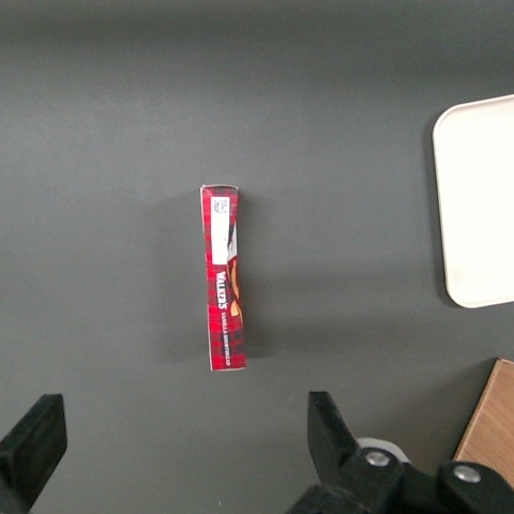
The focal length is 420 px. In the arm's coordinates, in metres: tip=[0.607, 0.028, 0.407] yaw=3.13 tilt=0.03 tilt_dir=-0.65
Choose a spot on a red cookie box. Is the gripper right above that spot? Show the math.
Red cookie box: at (225, 280)
Spot straight below the gripper: (207, 267)
Error right in the image: about 0.020 m
Error up in the image: about -0.016 m
Image right, in the arm's axes = (cos(yaw), sin(yaw)) = (cos(3.13), sin(3.13)) = (-1.000, 0.012)
Image up, in the arm's axes = (-sin(yaw), cos(yaw)) = (-0.012, -1.000)
Move = error right * image right + error up * image up = 0.020 * (-1.000, 0.012) + (-0.016) * (-0.012, -1.000) = (-0.020, 0.016) m
Target = tip + move = (0.607, 0.028) + (-0.020, 0.016) = (0.587, 0.044) m
Distance to move = sqrt((-0.020)^2 + 0.016^2) = 0.026 m
Lined up (within 0.02 m)? 0.026 >= 0.02, so no
